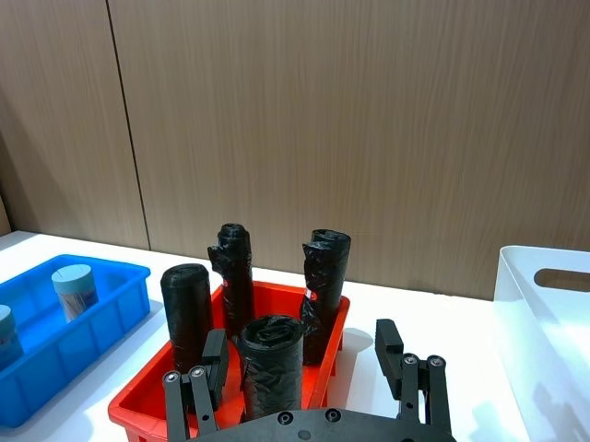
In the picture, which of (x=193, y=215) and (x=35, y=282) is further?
(x=193, y=215)

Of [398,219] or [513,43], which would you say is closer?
[513,43]

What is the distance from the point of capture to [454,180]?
0.532 meters

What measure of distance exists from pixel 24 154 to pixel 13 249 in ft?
0.665

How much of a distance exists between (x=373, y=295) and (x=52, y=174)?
700mm

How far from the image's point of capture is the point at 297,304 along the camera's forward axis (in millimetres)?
491

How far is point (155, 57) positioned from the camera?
1.985 feet

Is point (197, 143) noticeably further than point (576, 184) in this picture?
Yes

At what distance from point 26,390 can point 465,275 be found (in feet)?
1.959

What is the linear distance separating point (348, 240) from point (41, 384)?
370 millimetres

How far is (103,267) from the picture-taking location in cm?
55.6

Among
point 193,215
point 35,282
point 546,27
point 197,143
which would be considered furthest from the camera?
point 193,215

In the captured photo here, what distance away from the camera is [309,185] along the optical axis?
23.81 inches

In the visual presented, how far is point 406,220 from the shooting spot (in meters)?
0.576

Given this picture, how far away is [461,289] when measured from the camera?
591 mm

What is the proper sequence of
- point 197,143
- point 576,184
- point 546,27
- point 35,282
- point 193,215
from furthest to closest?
point 193,215 > point 197,143 > point 35,282 > point 576,184 > point 546,27

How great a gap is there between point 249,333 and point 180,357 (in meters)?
0.132

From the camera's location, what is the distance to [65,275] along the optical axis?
1.620 ft

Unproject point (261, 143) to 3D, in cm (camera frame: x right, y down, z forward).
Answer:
(-5.3, -13.0, 60.4)

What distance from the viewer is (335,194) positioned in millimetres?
597

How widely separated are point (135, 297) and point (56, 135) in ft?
1.403

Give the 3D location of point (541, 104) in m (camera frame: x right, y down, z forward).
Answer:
(0.321, -0.151, 0.464)

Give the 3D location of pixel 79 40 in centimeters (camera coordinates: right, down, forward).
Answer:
(-37.4, -31.9, 63.1)
